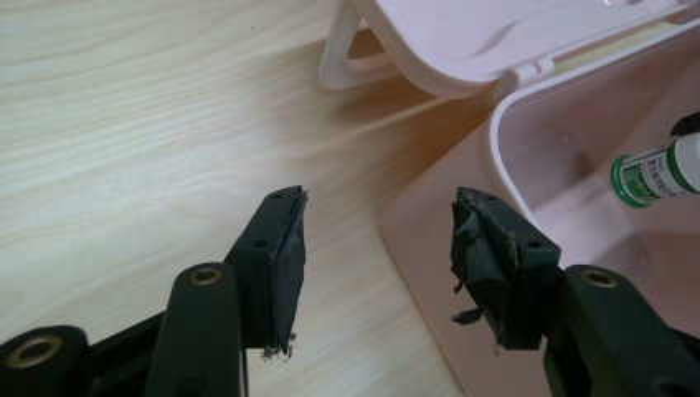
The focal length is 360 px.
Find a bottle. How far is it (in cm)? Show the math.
Position in the image: (656, 172)
Endpoints: (653, 151), (666, 197)
Span in the image = sqrt((666 - 653)^2 + (197 - 151)^2) = 48 px
Actual span: about 3.1 cm
Depth = focal length * actual span / span in the image = 360 * 3.1 / 48 = 23.2 cm
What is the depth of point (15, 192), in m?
0.19
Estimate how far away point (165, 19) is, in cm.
24.1
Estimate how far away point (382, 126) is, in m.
0.26
